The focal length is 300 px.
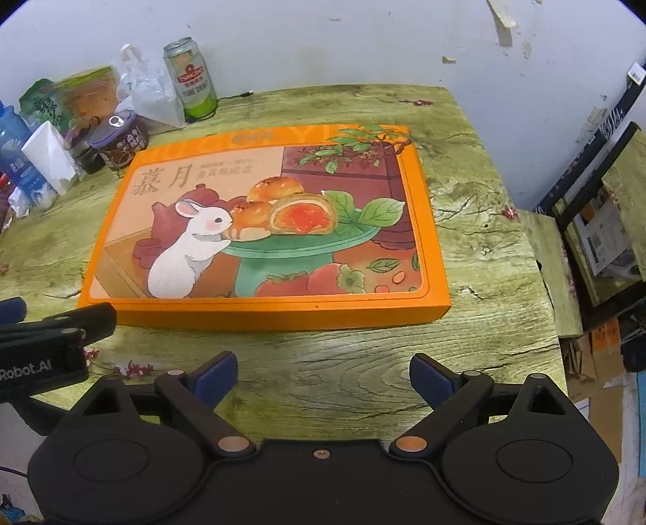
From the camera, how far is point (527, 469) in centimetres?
4.1

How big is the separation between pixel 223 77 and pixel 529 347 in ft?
2.152

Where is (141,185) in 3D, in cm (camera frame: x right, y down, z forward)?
(-23.6, -12.8, 32.8)

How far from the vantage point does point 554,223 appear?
0.708 meters

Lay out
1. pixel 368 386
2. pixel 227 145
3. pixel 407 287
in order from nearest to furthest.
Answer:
pixel 407 287 → pixel 368 386 → pixel 227 145

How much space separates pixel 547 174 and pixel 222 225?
898 mm

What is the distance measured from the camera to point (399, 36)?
0.396 meters

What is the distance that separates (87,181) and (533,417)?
70.4cm

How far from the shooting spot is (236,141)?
1.141ft

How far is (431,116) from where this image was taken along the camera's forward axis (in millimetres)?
443

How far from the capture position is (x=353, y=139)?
0.335 meters

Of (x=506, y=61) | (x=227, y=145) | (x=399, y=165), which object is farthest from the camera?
(x=506, y=61)

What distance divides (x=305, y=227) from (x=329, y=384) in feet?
0.491

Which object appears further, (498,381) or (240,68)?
(240,68)

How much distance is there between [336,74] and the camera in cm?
48.0

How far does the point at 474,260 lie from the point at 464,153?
7.65 inches

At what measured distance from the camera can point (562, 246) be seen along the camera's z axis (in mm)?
672

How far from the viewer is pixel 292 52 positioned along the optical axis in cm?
43.1

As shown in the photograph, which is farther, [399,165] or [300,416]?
[399,165]

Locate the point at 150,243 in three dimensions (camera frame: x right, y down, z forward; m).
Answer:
(-0.187, -0.043, 0.288)

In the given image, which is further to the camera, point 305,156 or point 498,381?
point 305,156

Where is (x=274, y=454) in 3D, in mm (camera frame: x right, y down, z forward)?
(-10, 34, 54)

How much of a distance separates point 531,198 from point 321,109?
0.743m
